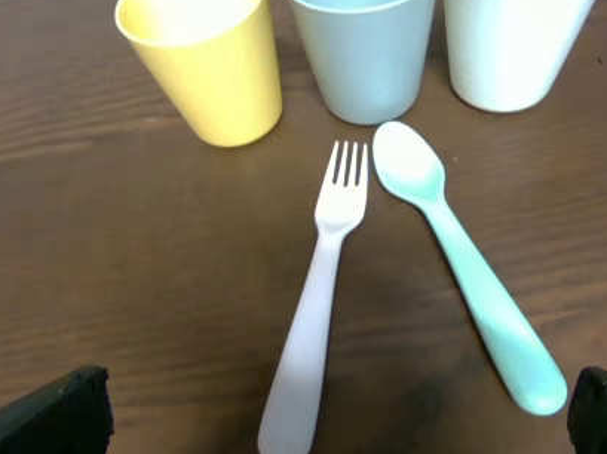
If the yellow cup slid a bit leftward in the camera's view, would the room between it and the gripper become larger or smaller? larger
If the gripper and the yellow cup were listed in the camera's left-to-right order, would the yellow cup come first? yes
